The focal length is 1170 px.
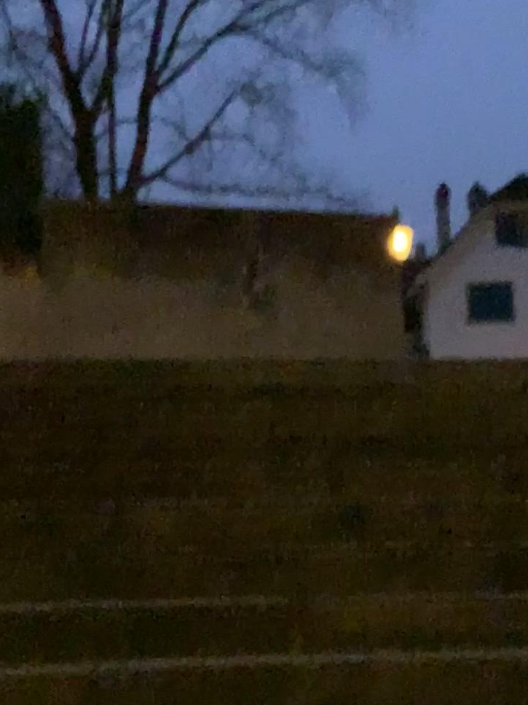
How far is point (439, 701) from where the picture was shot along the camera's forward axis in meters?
3.18

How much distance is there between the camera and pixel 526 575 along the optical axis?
383 centimetres

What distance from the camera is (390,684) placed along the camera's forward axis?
326cm

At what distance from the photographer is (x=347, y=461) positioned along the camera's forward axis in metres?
4.89

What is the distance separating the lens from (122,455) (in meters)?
4.93

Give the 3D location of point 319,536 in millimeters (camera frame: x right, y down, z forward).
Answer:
(199, 665, 4199)

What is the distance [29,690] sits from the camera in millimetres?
3193

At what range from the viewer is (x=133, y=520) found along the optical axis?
14.1ft

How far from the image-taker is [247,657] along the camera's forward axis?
11.2 feet

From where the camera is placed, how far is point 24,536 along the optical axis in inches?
162
